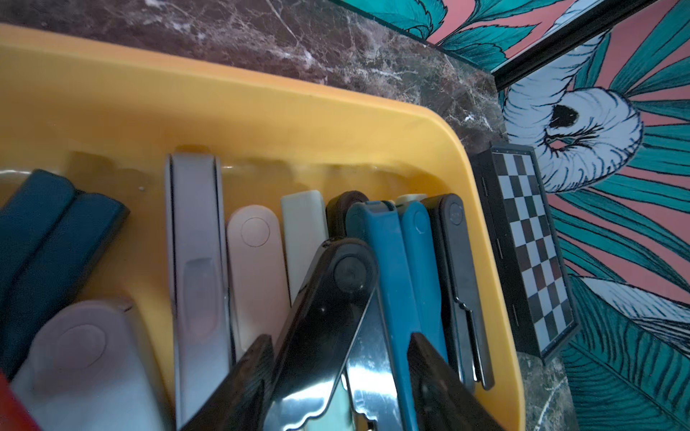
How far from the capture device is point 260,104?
5.08 inches

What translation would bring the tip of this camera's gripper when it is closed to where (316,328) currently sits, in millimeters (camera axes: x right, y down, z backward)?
(-10, 0, -14)

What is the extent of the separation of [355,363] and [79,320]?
0.127 metres

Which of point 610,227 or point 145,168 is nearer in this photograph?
point 145,168

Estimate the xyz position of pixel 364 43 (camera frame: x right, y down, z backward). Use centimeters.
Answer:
(2.9, -17.6, -27.5)

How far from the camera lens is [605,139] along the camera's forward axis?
38.3 centimetres

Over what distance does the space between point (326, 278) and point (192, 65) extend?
0.104 meters

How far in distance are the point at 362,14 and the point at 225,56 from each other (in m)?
0.186

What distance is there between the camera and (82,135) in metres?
0.117

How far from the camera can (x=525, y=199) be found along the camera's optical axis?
32.6 cm

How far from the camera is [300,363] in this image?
0.348 ft

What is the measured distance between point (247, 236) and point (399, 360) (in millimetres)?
111

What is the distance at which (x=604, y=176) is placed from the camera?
0.387 m

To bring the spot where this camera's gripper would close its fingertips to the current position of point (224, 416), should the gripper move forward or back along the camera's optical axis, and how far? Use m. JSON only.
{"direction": "back", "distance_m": 0.036}

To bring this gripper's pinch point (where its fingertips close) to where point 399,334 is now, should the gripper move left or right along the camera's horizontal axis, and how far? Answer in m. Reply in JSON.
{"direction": "right", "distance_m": 0.036}

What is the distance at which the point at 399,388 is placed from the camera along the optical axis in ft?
0.453

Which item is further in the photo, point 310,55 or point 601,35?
point 601,35

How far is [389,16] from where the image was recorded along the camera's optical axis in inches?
13.28

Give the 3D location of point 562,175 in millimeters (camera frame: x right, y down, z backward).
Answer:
(400, -56, -431)

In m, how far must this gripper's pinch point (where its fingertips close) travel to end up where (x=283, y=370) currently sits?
0.029

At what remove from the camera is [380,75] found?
279mm

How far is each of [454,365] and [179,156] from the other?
221mm

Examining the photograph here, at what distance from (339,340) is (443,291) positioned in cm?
10.5

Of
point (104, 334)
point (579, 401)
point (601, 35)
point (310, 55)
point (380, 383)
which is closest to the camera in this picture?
point (104, 334)

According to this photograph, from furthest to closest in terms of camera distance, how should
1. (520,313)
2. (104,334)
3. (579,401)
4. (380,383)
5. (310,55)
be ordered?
(579,401) → (520,313) → (310,55) → (380,383) → (104,334)

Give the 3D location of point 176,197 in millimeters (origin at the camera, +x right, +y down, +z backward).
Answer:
(-84, -5, -126)

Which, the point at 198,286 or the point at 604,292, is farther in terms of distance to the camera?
the point at 604,292
